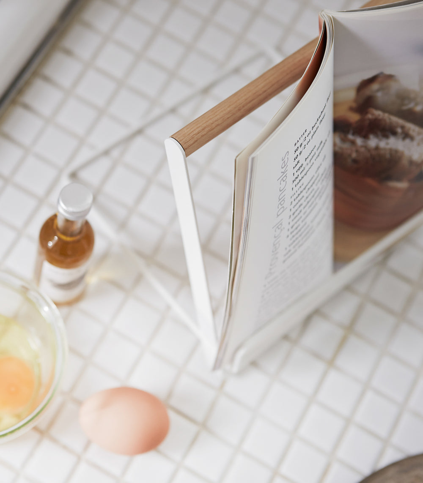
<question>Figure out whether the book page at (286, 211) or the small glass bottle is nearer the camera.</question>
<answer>The book page, I think.</answer>
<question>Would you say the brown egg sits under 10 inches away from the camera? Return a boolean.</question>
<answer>false</answer>
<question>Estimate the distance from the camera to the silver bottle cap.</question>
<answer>20.8 inches, roughly.</answer>
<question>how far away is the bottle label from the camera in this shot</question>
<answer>24.1 inches from the camera.</answer>
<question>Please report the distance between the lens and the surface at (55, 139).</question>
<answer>The depth is 27.5 inches.</answer>
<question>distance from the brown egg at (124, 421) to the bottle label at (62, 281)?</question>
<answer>Somewhere around 4.4 inches.</answer>
